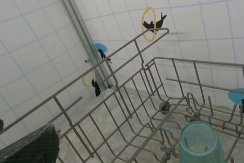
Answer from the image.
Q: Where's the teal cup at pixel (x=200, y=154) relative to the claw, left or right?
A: Right, judging by the image.
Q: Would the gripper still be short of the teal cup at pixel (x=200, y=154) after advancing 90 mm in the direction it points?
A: yes
